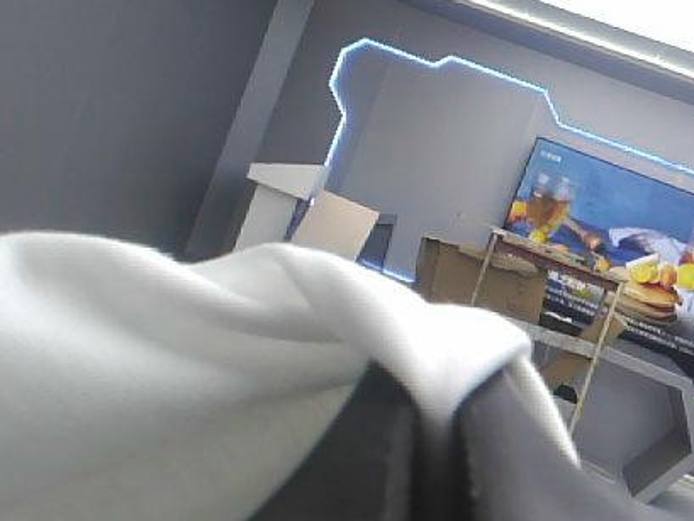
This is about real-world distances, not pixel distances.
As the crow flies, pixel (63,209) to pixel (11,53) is 1.067 meters.
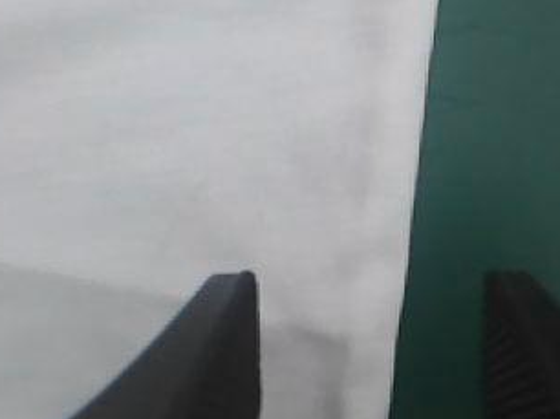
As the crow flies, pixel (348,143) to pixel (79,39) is 0.061 meters.
